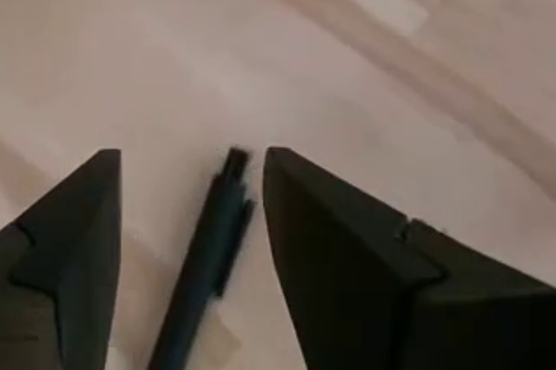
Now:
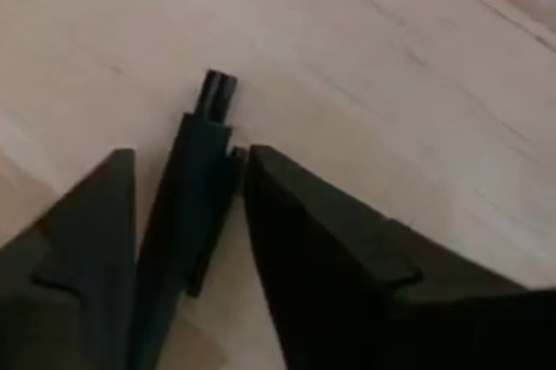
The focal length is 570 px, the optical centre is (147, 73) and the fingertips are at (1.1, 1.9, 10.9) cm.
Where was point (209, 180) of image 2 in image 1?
[231, 223]
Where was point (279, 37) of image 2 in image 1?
[281, 118]
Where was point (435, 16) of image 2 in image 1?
[388, 110]
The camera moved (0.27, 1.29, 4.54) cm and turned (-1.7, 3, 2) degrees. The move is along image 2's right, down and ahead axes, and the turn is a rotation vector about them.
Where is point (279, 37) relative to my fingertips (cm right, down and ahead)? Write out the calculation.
In image 1: (281, 118)
Lens distortion: small
Without the rotation = (281, 118) rotated by (1.7, -3, -2) degrees = (251, 96)
Parallax in y = 96 - 37 = 59 px
Pixels from centre = 96 - 73 = 23 px
Depth = (focal length × move down - pixels from centre × move ahead) / parallax = (570 × 1.29 - 23 × 4.54) / 59 = (735.3 - 104.42) / 59 = 630.88 / 59 = 10.7 cm
Right of the camera = (x - centre x) × depth / focal length = (279 - 147) × 10.7 / 570 = 2.5 cm
Down from the camera = (y - centre y) × depth / focal length = (37 - 73) × 10.7 / 570 = -0.7 cm
Offset = (right, down, depth) - fingertips = (2.5, -0.7, 10.7) - (1.1, 1.9, 10.9) = (1.4, -2.6, -0.2) cm
If I closed now, would that point be between the fingertips? no
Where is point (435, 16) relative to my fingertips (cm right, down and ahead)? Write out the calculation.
In image 1: (388, 110)
Lens distortion: small
Without the rotation = (388, 110) rotated by (1.7, -3, -2) degrees = (354, 85)
Parallax in x = 354 - 435 = -81 px
Pixels from centre = 354 - 147 = 207 px
Depth = (focal length × move right - pixels from centre × move ahead) / parallax = (570 × 0.27 - 207 × 4.54) / (-81) = (153.9 - 939.78) / (-81) = -785.88 / (-81) = 9.7 cm
Right of the camera = (x - centre x) × depth / focal length = (435 - 147) × 9.7 / 570 = 4.9 cm
Down from the camera = (y - centre y) × depth / focal length = (16 - 73) × 9.7 / 570 = -1.0 cm
Offset = (right, down, depth) - fingertips = (4.9, -1.0, 9.7) - (1.1, 1.9, 10.9) = (3.8, -2.9, -1.2) cm
If I closed now, would that point be between the fingertips? no
